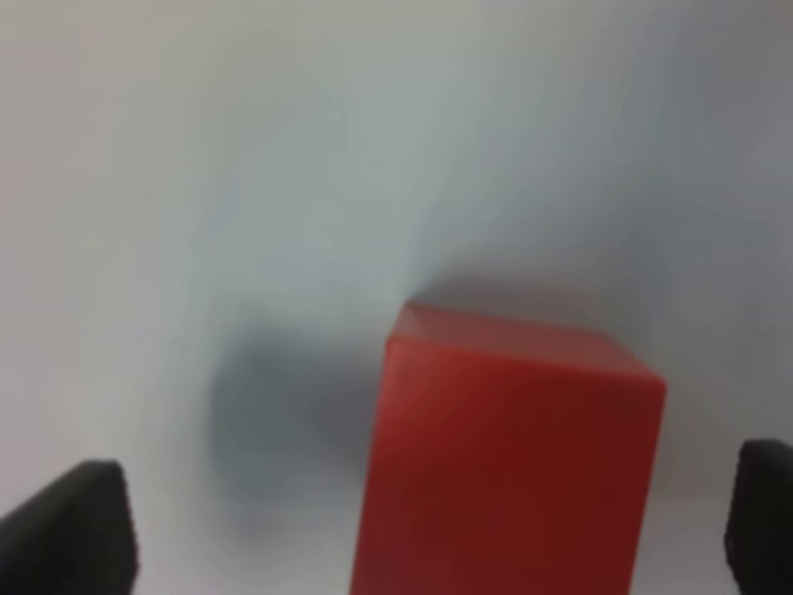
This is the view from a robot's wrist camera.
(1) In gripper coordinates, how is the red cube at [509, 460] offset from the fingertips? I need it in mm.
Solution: 13 mm right, 11 mm up, 9 mm back
